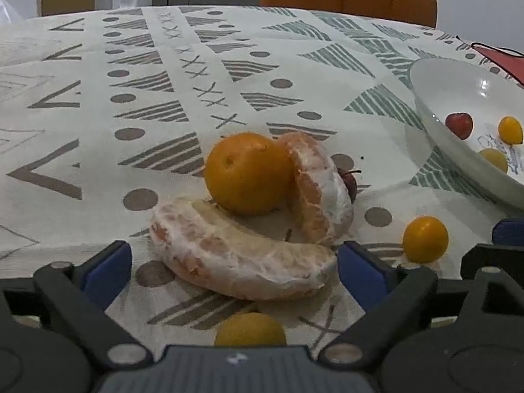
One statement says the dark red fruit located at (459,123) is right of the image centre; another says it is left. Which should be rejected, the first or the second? the second
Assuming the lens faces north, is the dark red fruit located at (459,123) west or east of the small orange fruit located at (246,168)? east
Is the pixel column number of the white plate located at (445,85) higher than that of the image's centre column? yes
